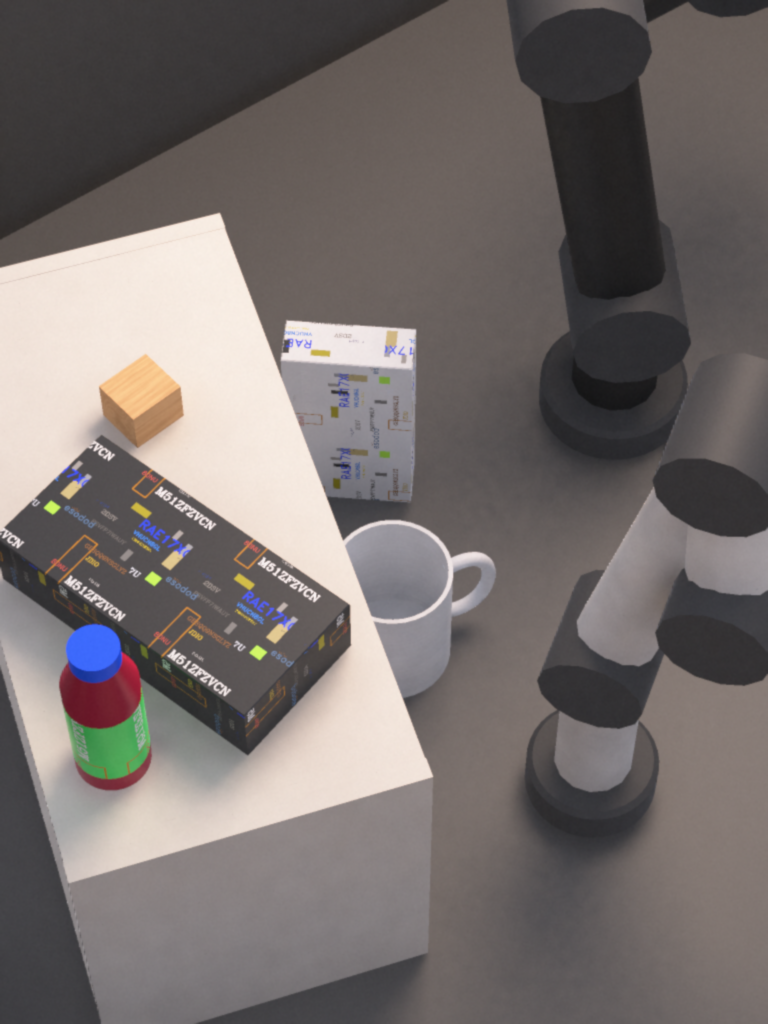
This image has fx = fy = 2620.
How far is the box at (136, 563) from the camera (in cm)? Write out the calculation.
Physical size: about 20.6 cm
Opposite edges: (39, 493), (310, 688)
Size in pixels = sqrt((310 - 39)^2 + (688 - 493)^2) = 334 px
Distance from the camera = focal length * physical size / size in pixels = 2620 * 20.6 / 334 = 161.6 cm
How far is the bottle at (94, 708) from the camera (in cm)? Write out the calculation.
Physical size: about 4.4 cm
Opposite edges: (65, 715), (143, 699)
Size in pixels = sqrt((143 - 65)^2 + (715 - 699)^2) = 80 px
Distance from the camera = focal length * physical size / size in pixels = 2620 * 4.4 / 80 = 144.1 cm
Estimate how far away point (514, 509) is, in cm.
195.5
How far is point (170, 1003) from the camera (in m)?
1.692
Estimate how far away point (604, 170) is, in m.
1.732
